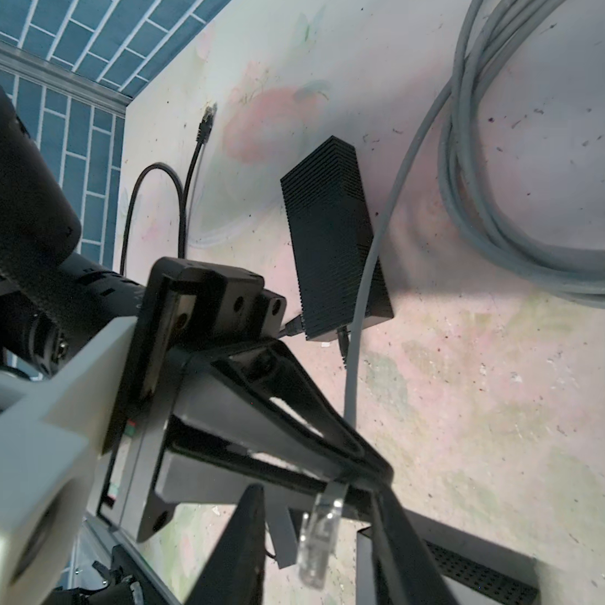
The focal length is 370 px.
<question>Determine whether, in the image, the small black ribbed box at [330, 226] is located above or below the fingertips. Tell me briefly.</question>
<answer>The small black ribbed box at [330, 226] appears above the fingertips in the image.</answer>
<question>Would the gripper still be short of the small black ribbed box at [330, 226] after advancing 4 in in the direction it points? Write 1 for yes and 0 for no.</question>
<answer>1</answer>
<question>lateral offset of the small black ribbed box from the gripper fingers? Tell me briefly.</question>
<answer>Just about 0.7 in to the right.</answer>
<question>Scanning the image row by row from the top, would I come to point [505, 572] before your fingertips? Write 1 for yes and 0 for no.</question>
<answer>0.</answer>
